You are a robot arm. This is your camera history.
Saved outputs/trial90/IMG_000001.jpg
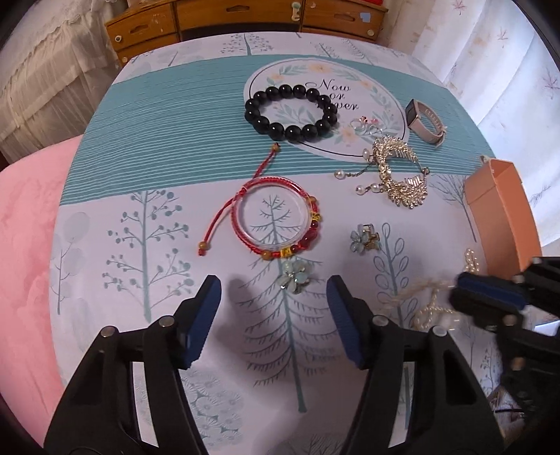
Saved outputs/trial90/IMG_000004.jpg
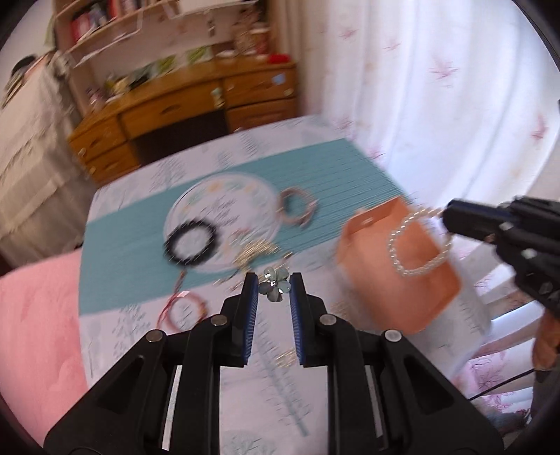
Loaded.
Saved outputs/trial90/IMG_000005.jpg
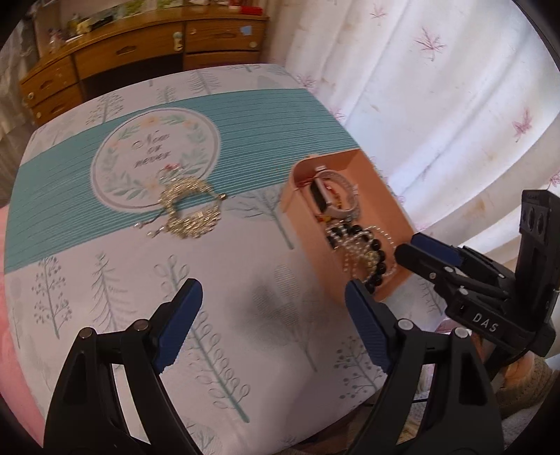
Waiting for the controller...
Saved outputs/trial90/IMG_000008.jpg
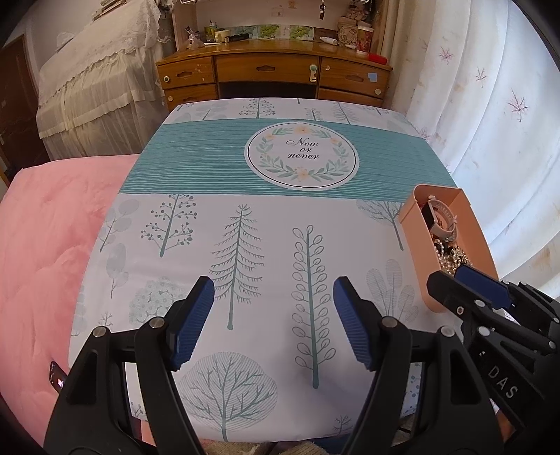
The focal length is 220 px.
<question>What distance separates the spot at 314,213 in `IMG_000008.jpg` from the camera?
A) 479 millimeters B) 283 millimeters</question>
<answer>B) 283 millimeters</answer>
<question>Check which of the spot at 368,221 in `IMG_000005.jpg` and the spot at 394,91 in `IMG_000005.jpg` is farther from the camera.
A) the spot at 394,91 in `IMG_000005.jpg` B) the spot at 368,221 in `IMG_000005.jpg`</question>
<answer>A) the spot at 394,91 in `IMG_000005.jpg`</answer>
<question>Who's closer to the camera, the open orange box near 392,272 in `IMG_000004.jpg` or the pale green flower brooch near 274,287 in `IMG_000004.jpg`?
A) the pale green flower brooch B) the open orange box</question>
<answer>A) the pale green flower brooch</answer>
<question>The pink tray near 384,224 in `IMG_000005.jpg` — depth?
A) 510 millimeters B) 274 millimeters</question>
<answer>B) 274 millimeters</answer>
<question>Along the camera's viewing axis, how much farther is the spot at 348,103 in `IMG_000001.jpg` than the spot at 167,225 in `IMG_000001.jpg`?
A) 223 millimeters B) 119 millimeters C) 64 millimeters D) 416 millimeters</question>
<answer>C) 64 millimeters</answer>
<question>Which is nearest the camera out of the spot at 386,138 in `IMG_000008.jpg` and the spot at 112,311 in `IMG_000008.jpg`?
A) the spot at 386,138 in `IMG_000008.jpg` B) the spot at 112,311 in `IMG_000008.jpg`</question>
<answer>B) the spot at 112,311 in `IMG_000008.jpg`</answer>
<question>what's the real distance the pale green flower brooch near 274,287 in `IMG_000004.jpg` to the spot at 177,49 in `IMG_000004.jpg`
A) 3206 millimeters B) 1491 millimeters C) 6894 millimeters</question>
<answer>B) 1491 millimeters</answer>
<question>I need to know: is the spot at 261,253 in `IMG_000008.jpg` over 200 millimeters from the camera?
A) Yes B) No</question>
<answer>A) Yes</answer>
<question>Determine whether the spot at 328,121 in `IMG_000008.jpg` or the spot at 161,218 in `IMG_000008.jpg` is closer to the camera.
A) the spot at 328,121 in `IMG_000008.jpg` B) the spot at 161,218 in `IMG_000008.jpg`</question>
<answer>B) the spot at 161,218 in `IMG_000008.jpg`</answer>
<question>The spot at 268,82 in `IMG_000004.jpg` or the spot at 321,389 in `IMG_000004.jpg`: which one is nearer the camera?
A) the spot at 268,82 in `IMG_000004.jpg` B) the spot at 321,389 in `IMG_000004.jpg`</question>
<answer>B) the spot at 321,389 in `IMG_000004.jpg`</answer>
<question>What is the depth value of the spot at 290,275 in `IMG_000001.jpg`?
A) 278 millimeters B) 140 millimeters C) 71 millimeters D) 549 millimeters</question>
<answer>B) 140 millimeters</answer>
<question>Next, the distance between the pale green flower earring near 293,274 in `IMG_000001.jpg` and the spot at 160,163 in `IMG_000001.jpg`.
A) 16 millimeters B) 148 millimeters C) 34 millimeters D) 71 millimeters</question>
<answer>B) 148 millimeters</answer>
